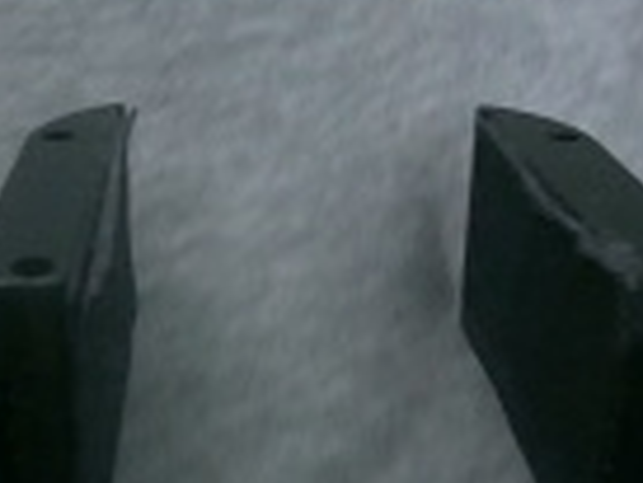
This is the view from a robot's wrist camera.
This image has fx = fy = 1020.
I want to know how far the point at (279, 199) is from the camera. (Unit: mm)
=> Its depth is about 124 mm.
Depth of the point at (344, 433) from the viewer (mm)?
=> 114 mm from the camera.
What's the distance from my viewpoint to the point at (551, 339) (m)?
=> Around 0.085 m.
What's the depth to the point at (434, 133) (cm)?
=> 13.2 cm from the camera.
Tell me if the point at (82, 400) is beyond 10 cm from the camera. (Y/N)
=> N
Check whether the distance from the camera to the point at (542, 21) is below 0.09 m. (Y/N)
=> N
